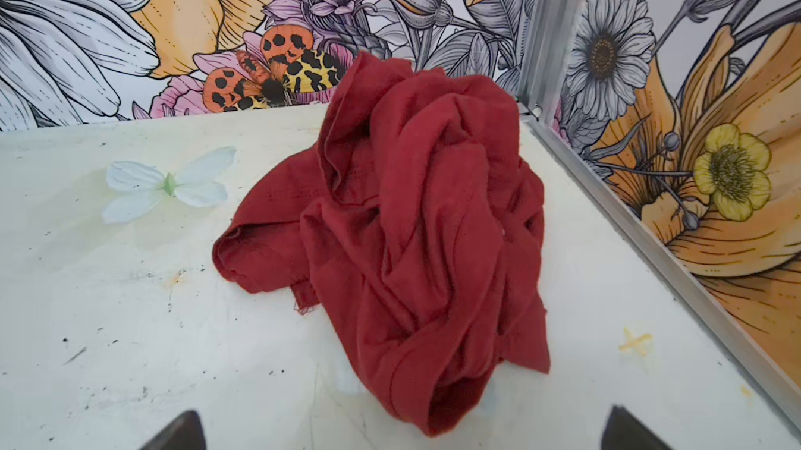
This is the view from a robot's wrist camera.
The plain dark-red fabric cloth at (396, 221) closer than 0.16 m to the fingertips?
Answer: yes
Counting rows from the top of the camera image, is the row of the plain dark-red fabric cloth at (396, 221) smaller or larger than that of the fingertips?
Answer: smaller
